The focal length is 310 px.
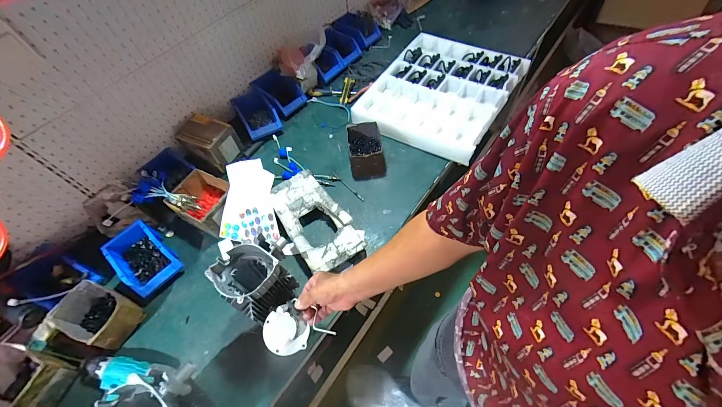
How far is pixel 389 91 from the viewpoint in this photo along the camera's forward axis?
1.14 meters

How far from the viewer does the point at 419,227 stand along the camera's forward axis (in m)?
0.47

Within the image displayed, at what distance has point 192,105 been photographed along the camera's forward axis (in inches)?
38.87

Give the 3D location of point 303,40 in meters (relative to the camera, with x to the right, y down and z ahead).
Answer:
(-0.229, -0.651, 1.233)

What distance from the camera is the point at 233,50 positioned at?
39.66 inches

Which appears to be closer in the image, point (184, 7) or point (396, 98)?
point (184, 7)

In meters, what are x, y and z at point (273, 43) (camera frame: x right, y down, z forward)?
(-0.318, -0.582, 1.121)

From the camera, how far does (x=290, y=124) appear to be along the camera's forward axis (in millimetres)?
1123

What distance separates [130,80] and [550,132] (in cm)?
99.2

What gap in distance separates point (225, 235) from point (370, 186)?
1.462ft

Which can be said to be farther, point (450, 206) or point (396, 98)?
point (396, 98)

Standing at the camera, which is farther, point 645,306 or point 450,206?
point 450,206

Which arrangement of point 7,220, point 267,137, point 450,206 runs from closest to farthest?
point 450,206 < point 7,220 < point 267,137

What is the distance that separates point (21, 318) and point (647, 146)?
1.11 meters

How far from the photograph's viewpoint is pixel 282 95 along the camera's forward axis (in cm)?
117.7

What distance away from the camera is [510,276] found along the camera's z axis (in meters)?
0.27

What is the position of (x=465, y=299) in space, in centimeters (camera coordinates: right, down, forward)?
(19.0, 17.5, 56.2)

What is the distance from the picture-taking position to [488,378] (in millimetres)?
379

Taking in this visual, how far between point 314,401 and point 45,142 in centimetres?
117.2

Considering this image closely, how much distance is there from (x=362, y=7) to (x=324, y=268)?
1.26 metres

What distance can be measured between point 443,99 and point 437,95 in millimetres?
27

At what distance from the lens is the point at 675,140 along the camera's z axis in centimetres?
16.2

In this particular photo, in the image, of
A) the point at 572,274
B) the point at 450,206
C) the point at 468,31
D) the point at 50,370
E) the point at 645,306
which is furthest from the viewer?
the point at 468,31
